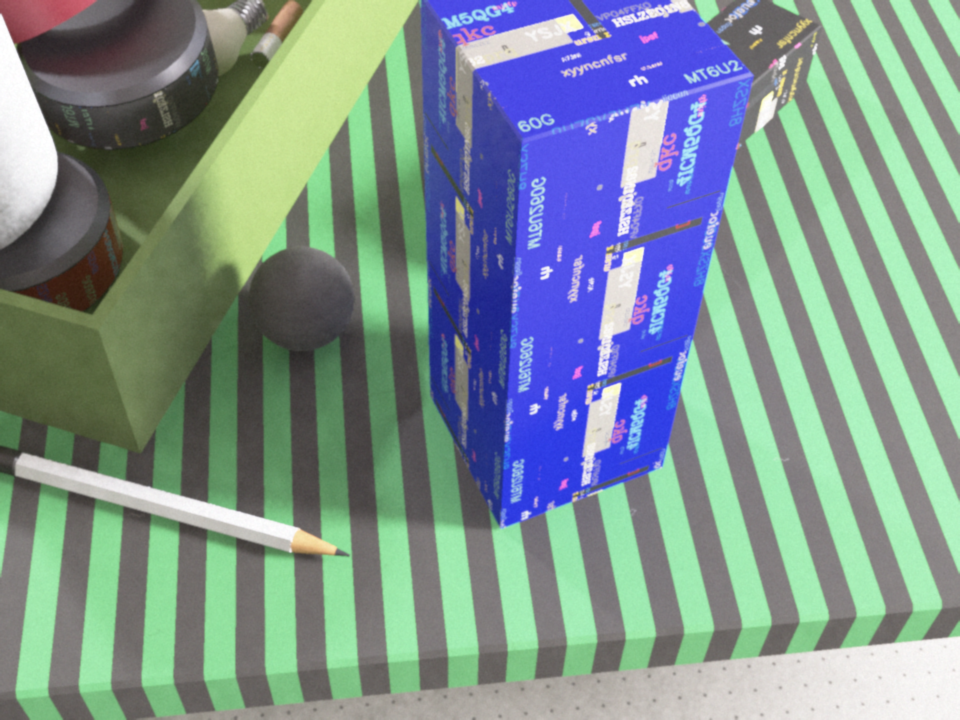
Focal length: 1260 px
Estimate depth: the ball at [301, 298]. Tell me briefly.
Close to 495 mm.
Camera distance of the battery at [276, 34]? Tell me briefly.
Looks like 638 mm.
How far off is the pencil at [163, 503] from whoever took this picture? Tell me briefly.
It's 468 mm away.
